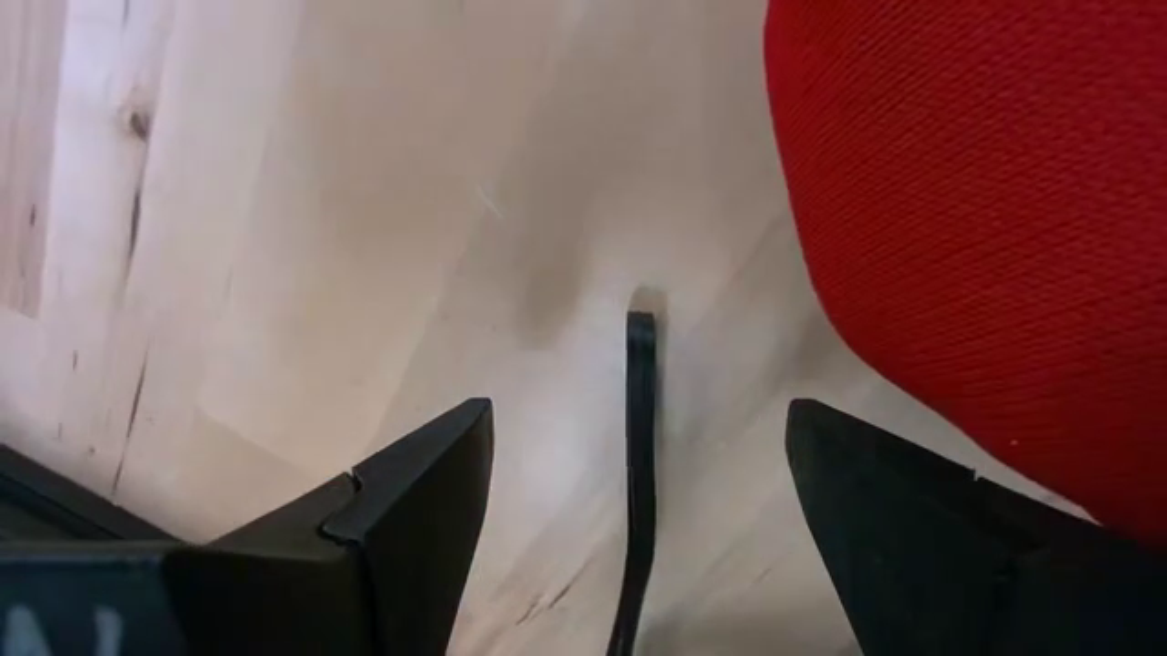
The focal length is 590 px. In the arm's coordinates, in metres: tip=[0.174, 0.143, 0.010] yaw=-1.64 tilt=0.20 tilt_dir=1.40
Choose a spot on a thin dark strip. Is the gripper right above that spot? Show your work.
Thin dark strip: at (640, 454)
Spot straight below the gripper: (649, 404)
Offset right in the image ~ -0.002 m
Offset up in the image ~ -0.013 m
Image right, in the arm's axes = (cos(yaw), sin(yaw)) = (cos(-1.64), sin(-1.64)) = (-0.069, -0.998)
Image up, in the arm's axes = (-sin(yaw), cos(yaw)) = (0.998, -0.069)
Move = offset right * image right + offset up * image up = -0.002 * (-0.069, -0.998) + (-0.013) * (0.998, -0.069) = (-0.013, 0.003) m
New position = tip + move = (0.174, 0.143) + (-0.013, 0.003) = (0.161, 0.146) m
Length of the move = sqrt((-0.013)**2 + 0.003**2) = 0.013 m
Lined up (within 0.02 m)? 0.013 < 0.02, so yes
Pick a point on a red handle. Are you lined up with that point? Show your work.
Red handle: at (985, 201)
Spot straight below the gripper: (649, 404)
Offset right in the image ~ 0.036 m
Offset up in the image ~ 0.047 m
Image right, in the arm's axes = (cos(yaw), sin(yaw)) = (cos(-1.64), sin(-1.64)) = (-0.069, -0.998)
Image up, in the arm's axes = (-sin(yaw), cos(yaw)) = (0.998, -0.069)
Move = offset right * image right + offset up * image up = 0.036 * (-0.069, -0.998) + 0.047 * (0.998, -0.069) = (0.044, -0.039) m
New position = tip + move = (0.174, 0.143) + (0.044, -0.039) = (0.218, 0.104) m
Length of the move = sqrt(0.044**2 + (-0.039)**2) = 0.059 m
Lined up (within 0.02 m)? 0.059 >= 0.02, so no
